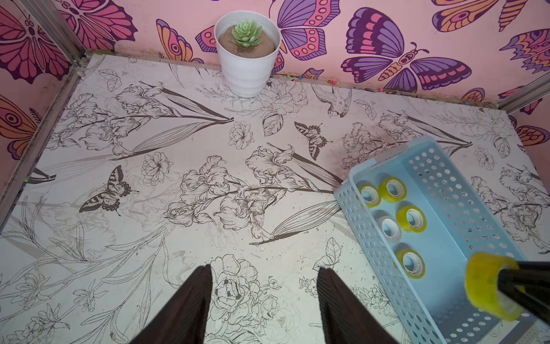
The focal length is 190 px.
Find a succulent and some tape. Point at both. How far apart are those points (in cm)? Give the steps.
Succulent: at (247, 31), depth ≈ 36.4 cm
Tape: at (411, 219), depth ≈ 39.4 cm
Offset across the image ≈ 47.4 cm
Depth offset = 39.4 − 36.4 = 3.0 cm
Total distance = √(offset across the image² + depth offset²) = √(47.4² + 3.0²) = 47.5 cm
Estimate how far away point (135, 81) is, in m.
0.44
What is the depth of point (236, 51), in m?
0.38
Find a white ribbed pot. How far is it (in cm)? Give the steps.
Location: (247, 73)
Opposite edges: (219, 59), (279, 46)
Size in pixels = √((279 − 219)² + (59 − 46)²) = 61 px
Actual size ≈ 12.8 cm
Distance from the camera = focal length × actual size / size in pixels = 190 × 12.8 / 61 = 39.9 cm
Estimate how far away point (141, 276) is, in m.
0.30
